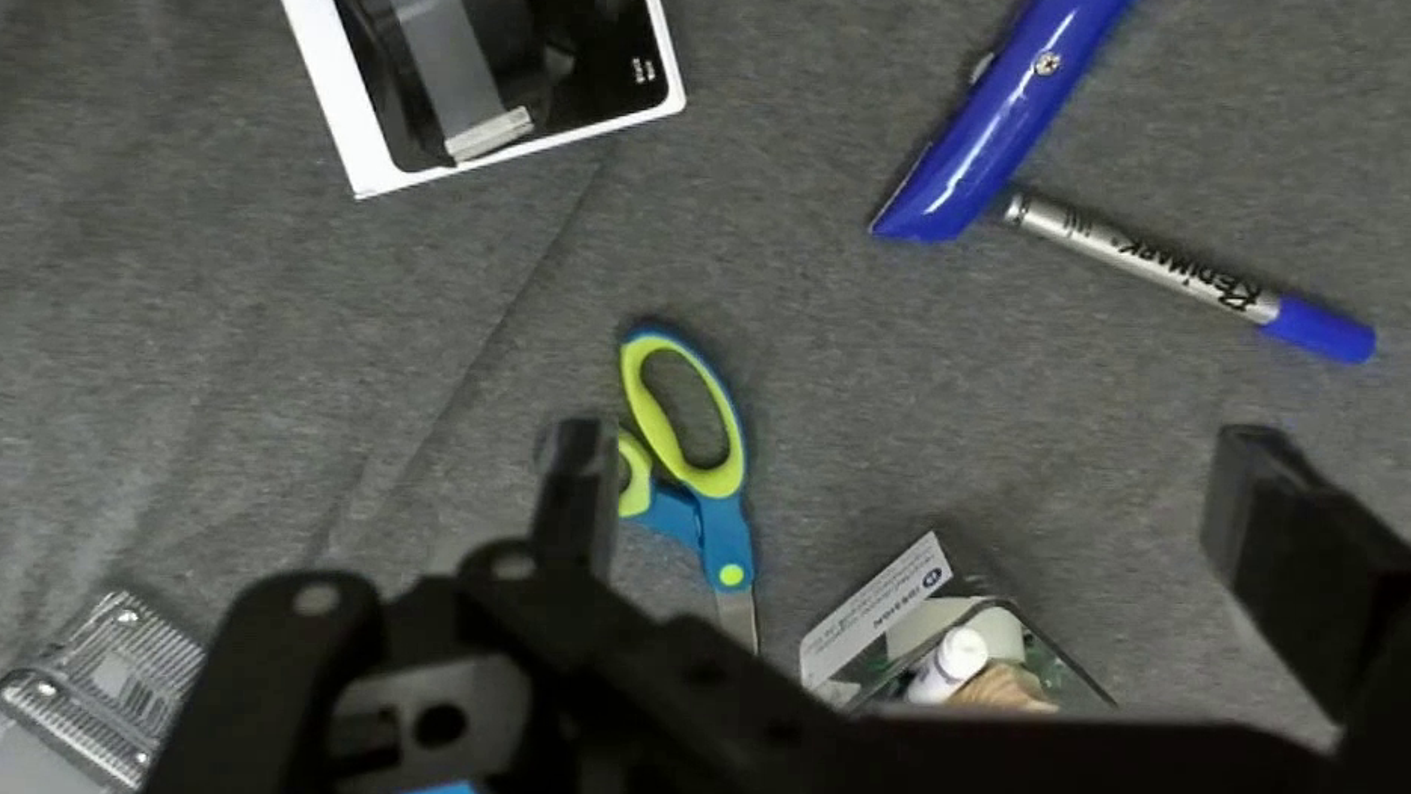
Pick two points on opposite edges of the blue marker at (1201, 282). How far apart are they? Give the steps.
Physical size ~ 15.7 cm
Edges: (1005, 204), (1372, 351)
Size in the image = sqrt((1372 - 1005)**2 + (351 - 204)**2) = 395 px
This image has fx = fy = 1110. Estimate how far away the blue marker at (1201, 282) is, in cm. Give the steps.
Distance = focal length * physical size / size in the image = 1110 * 15.7 / 395 = 44.1 cm
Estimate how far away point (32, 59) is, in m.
0.383
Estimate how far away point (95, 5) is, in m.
0.379
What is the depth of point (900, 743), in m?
0.083
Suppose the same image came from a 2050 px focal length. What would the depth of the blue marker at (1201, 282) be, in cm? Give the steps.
Distance = focal length * physical size / size in the image = 2050 * 15.7 / 395 = 81.5 cm
